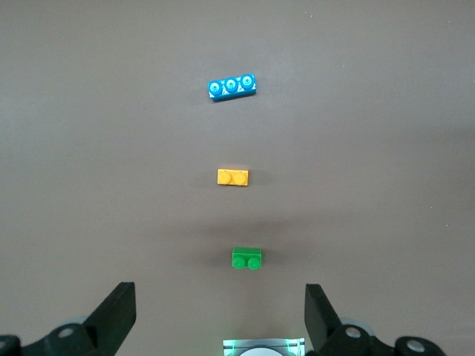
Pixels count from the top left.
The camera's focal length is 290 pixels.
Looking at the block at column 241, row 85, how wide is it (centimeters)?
About 3.7 cm across.
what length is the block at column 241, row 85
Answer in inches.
Roughly 3.7 in.
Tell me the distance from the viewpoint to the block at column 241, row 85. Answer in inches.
Somewhere near 22.3 in.
